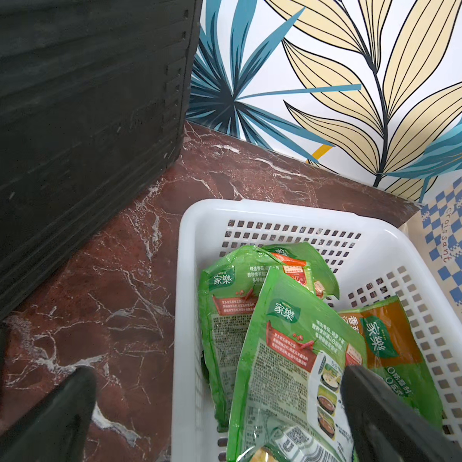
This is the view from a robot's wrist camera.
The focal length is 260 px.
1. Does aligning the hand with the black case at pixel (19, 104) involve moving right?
no
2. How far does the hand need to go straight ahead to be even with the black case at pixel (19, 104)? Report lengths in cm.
about 10.9 cm
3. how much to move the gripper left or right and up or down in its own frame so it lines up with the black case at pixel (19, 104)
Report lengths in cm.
12.0 cm to the left / 8.1 cm up
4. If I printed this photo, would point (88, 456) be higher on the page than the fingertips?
no
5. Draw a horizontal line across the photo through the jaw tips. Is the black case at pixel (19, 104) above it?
yes
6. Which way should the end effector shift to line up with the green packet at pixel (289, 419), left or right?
right
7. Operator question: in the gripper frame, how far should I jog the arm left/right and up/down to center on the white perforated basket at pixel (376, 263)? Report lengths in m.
0.189 m to the right / 0.084 m down
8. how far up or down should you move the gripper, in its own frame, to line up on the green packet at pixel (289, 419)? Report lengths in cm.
10.8 cm down
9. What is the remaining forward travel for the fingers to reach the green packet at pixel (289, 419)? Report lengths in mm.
about 45 mm
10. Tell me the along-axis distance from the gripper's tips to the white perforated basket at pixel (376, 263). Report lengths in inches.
about 7.7 in
